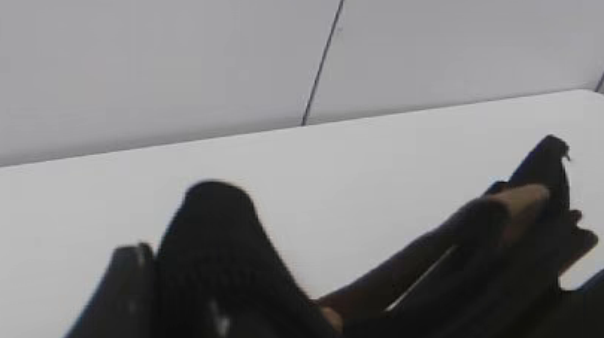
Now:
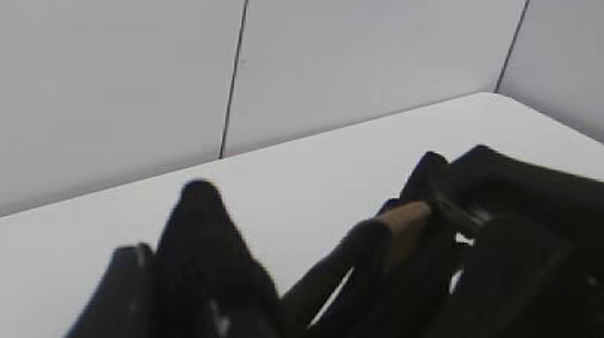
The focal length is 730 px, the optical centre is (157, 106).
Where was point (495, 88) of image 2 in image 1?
[597, 87]
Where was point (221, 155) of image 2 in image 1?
[304, 122]
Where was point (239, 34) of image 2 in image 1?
[339, 1]
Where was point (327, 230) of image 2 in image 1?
[407, 209]
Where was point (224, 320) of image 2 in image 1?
on the gripper
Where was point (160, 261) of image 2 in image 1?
on the gripper
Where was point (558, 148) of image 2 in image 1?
out of view
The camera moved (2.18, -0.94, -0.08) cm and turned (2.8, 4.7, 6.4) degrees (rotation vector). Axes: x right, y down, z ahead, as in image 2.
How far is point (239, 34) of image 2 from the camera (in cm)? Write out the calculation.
Same point in image 1: (339, 1)
Lens distortion: small
Without the rotation = (339, 1) rotated by (-2.8, -4.7, -6.4) degrees = (265, 23)
Shift in x = 265 - 239 = 26 px
Pixels from centre = 265 - 157 = 108 px
Depth = (focal length * move right - pixels from centre * move ahead) / shift = (730 * 2.18 - 108 * (-0.08)) / 26 = (1591.4 - (-8.64)) / 26 = 1600.04 / 26 = 61.5 cm
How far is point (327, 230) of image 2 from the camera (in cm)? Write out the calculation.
Same point in image 1: (407, 209)
Lens distortion: small
Without the rotation = (407, 209) rotated by (-2.8, -4.7, -6.4) degrees = (355, 218)
Shift in x = 355 - 327 = 28 px
Pixels from centre = 355 - 157 = 198 px
Depth = (focal length * move right - pixels from centre * move ahead) / shift = (730 * 2.18 - 198 * (-0.08)) / 28 = (1591.4 - (-15.84)) / 28 = 1607.24 / 28 = 57.4 cm
